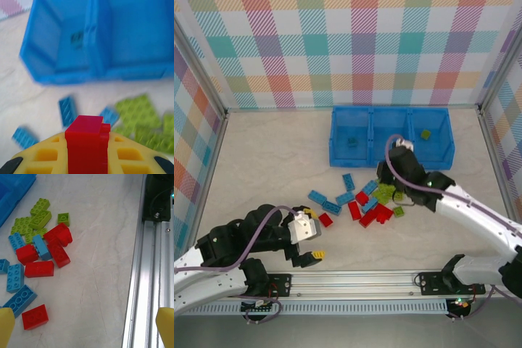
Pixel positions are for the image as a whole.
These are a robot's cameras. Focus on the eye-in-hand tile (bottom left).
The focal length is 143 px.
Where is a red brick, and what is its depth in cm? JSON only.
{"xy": [35, 316], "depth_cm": 27.1}
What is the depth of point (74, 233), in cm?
38.6
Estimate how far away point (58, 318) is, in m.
0.286
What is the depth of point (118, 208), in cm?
41.5
